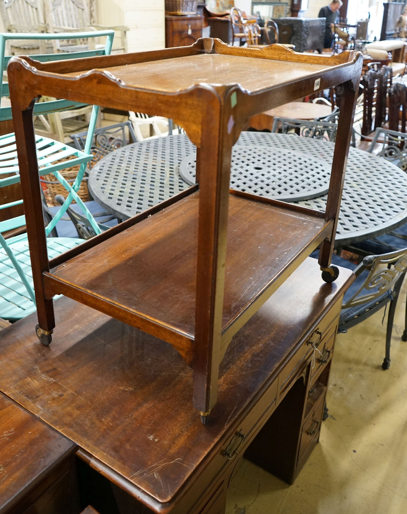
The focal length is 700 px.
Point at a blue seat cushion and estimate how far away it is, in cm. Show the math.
Location: (353, 290)
Endpoints: (334, 254), (365, 311)
Apparent size = sqrt((365 - 334)^2 + (311 - 254)^2) = 65 px
Actual size ≈ 27.6 cm
Distance from the camera = focal length * actual size / apparent size = 700 * 27.6 / 65 = 297.2 cm
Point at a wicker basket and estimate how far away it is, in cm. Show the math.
Location: (60, 188)
Endpoints: (42, 187), (87, 183)
Apparent size = sqrt((87 - 42)^2 + (187 - 183)^2) = 45 px
Actual size ≈ 27.3 cm
Distance from the camera = focal length * actual size / apparent size = 700 * 27.3 / 45 = 424.7 cm
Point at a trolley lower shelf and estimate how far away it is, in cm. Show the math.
Location: (170, 267)
Endpoints: (47, 296), (330, 234)
Apparent size = sqrt((330 - 47)^2 + (296 - 234)^2) = 290 px
Actual size ≈ 76.0 cm
Distance from the camera = focal length * actual size / apparent size = 700 * 76.0 / 290 = 183.4 cm
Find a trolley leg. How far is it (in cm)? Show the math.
Location: (32, 214)
Endpoints: (16, 98), (47, 343)
Apparent size = sqrt((47 - 16)^2 + (343 - 98)^2) = 247 px
Actual size ≈ 59.1 cm
Distance from the camera = focal length * actual size / apparent size = 700 * 59.1 / 247 = 167.5 cm
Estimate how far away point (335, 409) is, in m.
2.988
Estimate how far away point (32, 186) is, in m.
1.660
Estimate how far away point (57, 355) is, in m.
1.833
